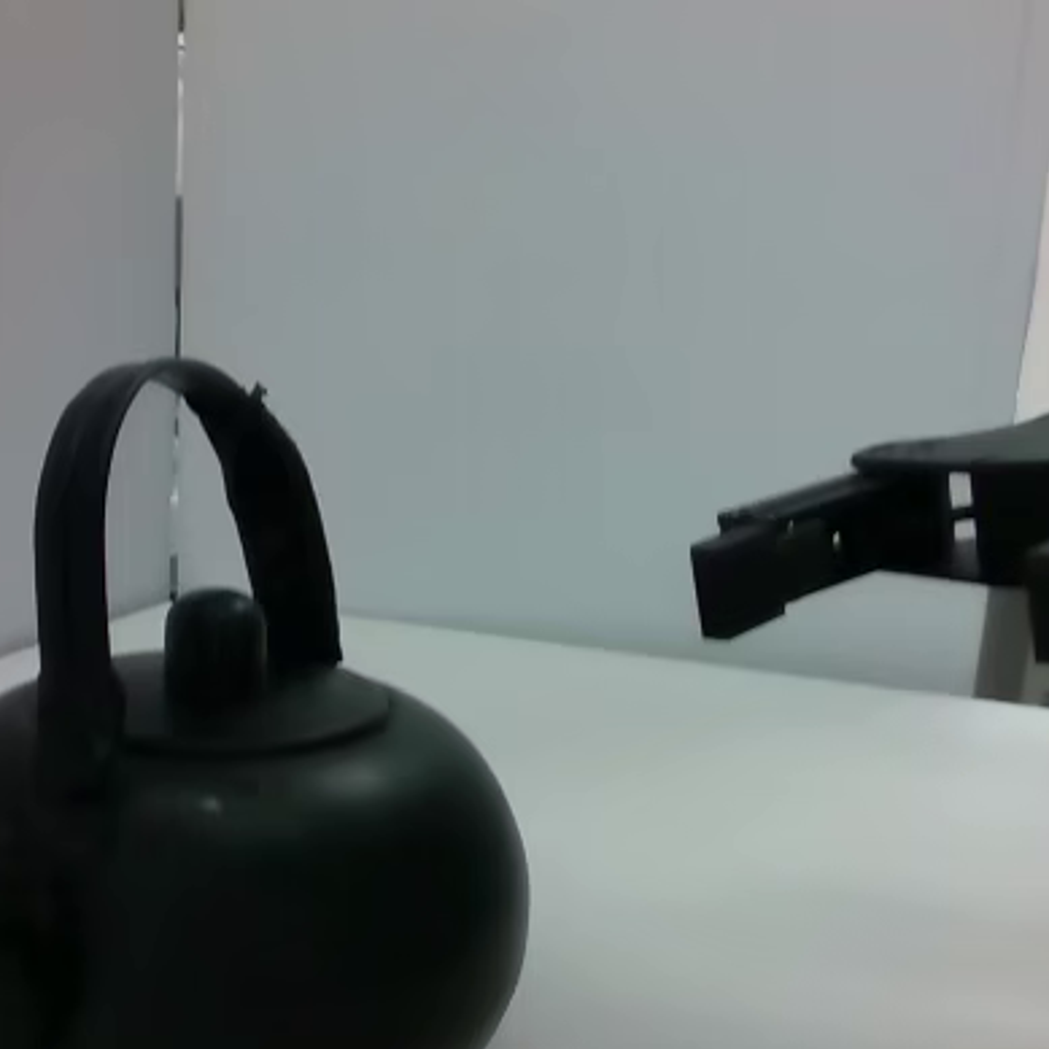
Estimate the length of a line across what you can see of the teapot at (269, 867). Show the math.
True size: about 12.0 cm
Edges: (16, 686), (494, 1028)
Size in pixels = sqrt((494 - 16)^2 + (1028 - 686)^2) = 588 px
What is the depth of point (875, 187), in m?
0.707
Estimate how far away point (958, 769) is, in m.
0.615
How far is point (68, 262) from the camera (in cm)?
73.6
